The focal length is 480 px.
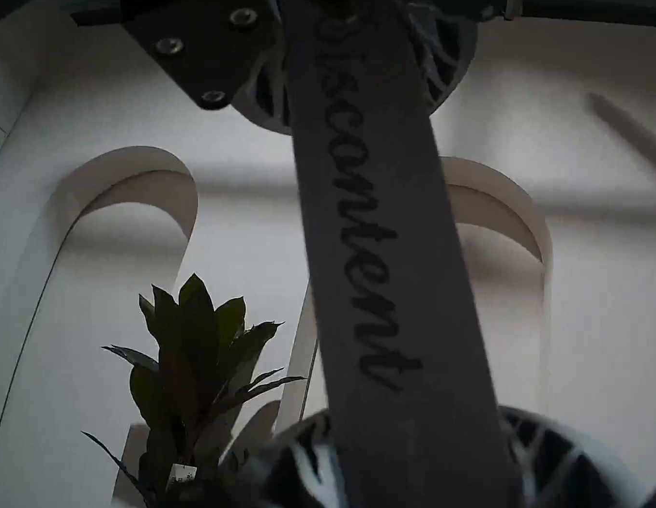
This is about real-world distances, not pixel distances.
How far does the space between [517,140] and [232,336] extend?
1.189 meters

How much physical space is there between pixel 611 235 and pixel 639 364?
1.434 ft

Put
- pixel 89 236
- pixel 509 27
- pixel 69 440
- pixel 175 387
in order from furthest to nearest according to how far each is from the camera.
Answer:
pixel 89 236
pixel 509 27
pixel 69 440
pixel 175 387

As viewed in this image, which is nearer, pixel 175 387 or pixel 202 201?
pixel 175 387

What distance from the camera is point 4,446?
6.154 ft

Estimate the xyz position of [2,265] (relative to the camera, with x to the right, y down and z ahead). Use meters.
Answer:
(-1.363, 0.042, 2.020)

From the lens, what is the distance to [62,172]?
2162 mm

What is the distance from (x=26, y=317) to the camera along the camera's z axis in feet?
6.823

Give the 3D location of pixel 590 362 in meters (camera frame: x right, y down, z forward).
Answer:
(0.755, 0.321, 1.244)

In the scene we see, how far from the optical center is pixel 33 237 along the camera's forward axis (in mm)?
2088

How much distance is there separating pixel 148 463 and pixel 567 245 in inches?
54.61

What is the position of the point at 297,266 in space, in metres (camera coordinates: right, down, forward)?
(-0.109, 0.043, 1.646)

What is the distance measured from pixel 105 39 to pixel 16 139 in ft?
2.230

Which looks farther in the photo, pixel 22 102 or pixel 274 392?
pixel 22 102

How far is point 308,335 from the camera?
1622 mm

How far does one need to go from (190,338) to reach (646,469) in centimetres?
128.5

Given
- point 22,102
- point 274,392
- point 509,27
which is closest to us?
point 274,392

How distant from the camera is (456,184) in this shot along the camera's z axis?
1821 millimetres

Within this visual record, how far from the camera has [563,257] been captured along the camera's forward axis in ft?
4.616

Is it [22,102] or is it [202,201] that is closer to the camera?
[202,201]

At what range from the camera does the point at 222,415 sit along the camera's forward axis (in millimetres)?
1471

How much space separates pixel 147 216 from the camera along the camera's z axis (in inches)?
85.67

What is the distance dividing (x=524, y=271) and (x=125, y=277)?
159.8cm
